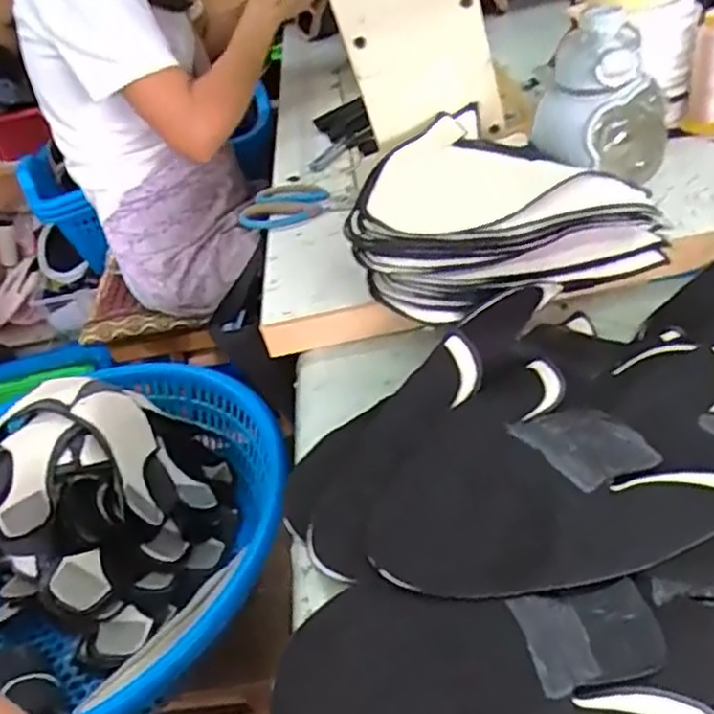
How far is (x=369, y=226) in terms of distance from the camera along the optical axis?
0.58 m

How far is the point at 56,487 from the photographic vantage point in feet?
2.58

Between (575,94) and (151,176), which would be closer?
(575,94)

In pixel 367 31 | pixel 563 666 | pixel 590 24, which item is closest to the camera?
pixel 563 666

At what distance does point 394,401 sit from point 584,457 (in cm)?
15.9

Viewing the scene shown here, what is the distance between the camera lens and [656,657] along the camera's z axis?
327 millimetres

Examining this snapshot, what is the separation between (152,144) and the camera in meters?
1.10

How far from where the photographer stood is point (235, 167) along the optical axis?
1149mm

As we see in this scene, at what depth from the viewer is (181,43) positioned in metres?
1.22

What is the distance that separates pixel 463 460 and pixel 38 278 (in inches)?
78.92

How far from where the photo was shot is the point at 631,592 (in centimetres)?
36.1

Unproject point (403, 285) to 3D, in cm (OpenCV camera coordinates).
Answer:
(3.8, -5.8, 57.2)

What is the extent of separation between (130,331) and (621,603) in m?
0.98

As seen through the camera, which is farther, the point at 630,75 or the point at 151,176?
the point at 151,176

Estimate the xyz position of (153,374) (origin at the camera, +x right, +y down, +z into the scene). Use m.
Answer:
(-0.280, 0.024, 0.972)

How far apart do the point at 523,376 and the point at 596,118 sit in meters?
0.26

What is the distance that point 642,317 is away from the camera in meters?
0.61

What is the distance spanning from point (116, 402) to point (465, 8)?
56.2 centimetres

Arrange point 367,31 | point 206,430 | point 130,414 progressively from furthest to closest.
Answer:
point 206,430, point 130,414, point 367,31

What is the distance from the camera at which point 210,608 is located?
62.9 cm

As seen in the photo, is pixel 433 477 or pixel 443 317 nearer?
pixel 433 477

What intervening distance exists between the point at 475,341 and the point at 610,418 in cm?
12.4

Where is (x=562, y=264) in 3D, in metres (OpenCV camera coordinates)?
(0.164, -0.074, 0.564)
